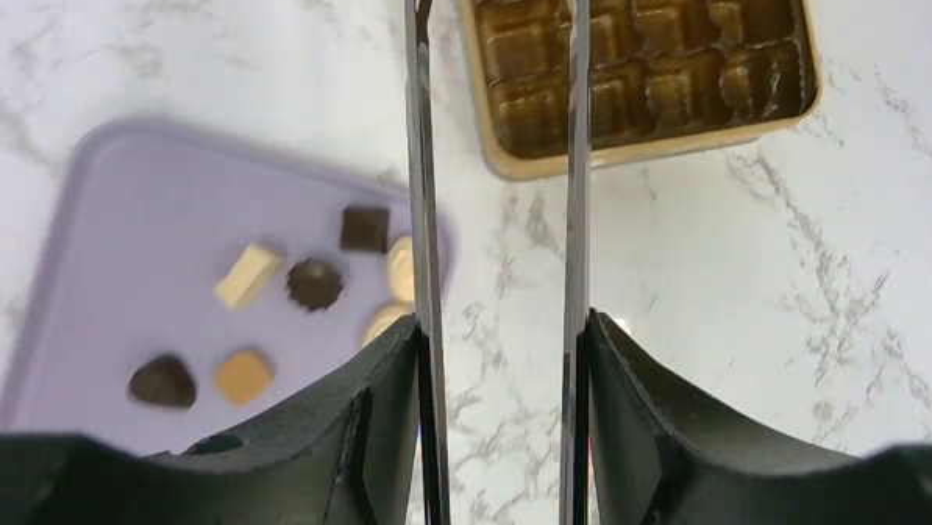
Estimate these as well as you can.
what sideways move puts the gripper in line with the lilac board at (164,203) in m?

left: 0.195

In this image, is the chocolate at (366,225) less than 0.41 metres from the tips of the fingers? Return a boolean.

true

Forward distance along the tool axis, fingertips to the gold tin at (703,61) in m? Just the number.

0.207

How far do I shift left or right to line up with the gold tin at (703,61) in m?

right: 0.107

